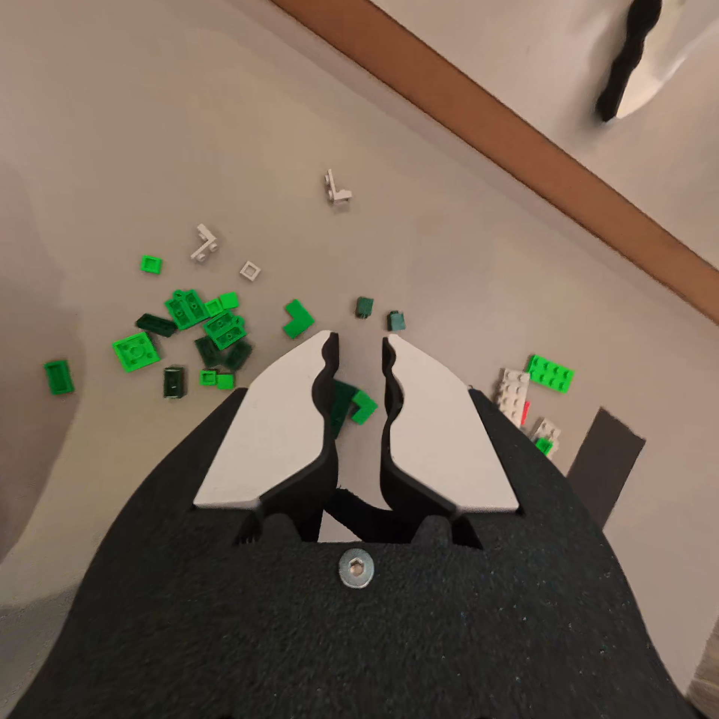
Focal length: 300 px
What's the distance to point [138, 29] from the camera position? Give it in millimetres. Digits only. 148
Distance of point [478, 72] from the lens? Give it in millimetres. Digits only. 149
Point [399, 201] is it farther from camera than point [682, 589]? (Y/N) N
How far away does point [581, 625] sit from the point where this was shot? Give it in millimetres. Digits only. 44
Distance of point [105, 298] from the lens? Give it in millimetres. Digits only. 152
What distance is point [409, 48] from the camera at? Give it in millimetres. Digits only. 149
